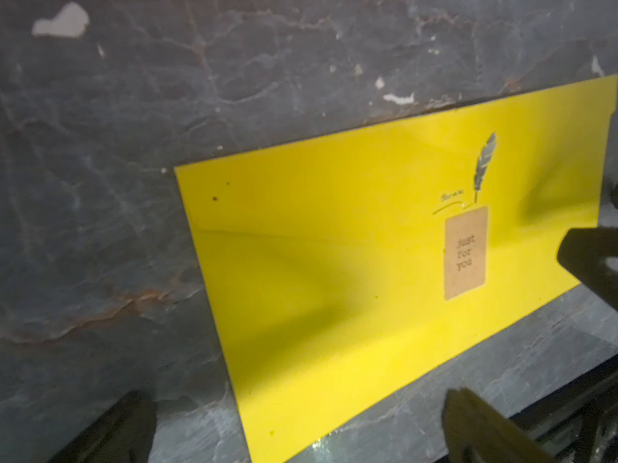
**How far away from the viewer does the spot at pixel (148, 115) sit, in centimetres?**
7.9 cm.

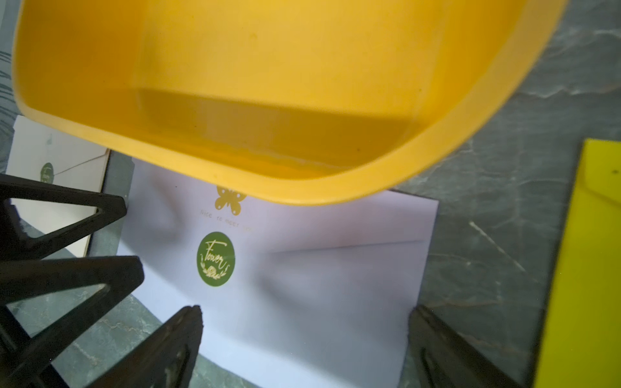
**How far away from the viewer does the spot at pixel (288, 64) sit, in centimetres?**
13.0 cm.

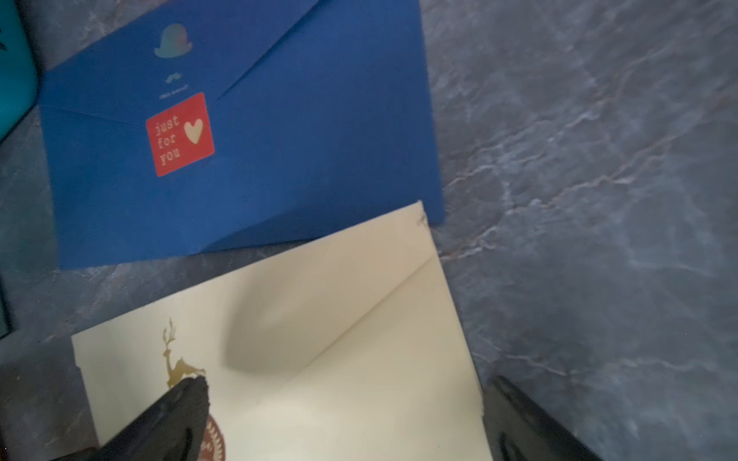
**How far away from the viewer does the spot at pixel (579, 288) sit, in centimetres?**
9.4 cm.

